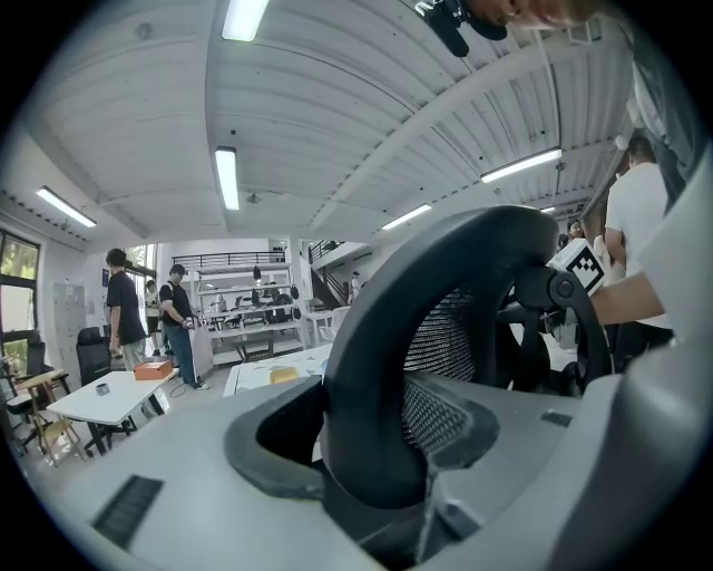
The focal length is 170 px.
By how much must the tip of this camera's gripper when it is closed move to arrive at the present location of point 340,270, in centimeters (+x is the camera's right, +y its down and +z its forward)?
(-73.1, -69.9, 642.9)

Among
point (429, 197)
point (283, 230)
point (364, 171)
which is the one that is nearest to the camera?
point (364, 171)

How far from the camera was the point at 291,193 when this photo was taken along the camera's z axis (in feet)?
8.344

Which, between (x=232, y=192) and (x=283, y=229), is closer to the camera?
(x=232, y=192)

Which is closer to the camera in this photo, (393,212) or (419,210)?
(419,210)

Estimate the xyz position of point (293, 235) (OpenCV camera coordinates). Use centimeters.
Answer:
(-158.3, -124.1, 384.4)

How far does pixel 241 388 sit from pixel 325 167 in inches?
102.21

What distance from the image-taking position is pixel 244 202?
246.0cm

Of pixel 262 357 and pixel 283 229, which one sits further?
pixel 283 229

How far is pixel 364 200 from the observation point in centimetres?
308.7

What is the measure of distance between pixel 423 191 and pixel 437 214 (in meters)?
1.325

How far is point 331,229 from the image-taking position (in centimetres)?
434.1

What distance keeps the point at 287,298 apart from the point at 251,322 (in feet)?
4.098

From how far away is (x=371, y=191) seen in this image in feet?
9.143

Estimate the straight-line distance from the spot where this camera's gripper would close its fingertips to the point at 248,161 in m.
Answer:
2.616

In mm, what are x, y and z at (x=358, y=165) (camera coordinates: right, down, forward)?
(-9, -1736, 2104)

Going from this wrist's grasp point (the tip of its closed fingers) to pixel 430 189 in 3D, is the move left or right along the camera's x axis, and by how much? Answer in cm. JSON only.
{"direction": "right", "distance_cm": 134.9}

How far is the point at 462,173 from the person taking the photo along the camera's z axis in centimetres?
226.5

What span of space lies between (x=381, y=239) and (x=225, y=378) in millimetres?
5076

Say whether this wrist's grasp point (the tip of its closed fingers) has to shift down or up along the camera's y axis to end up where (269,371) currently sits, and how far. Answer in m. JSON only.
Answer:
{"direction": "down", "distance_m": 0.380}

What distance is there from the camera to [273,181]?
212.8 cm

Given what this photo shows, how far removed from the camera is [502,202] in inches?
122.44

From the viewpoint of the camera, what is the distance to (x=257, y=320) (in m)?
3.685

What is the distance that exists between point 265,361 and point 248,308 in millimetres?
2458

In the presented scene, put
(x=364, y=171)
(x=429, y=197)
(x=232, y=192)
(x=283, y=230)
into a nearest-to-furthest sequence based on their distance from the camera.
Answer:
(x=232, y=192)
(x=364, y=171)
(x=429, y=197)
(x=283, y=230)

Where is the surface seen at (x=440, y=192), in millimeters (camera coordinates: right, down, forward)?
(1623, -1880, 2898)

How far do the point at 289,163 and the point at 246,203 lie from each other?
1282 mm
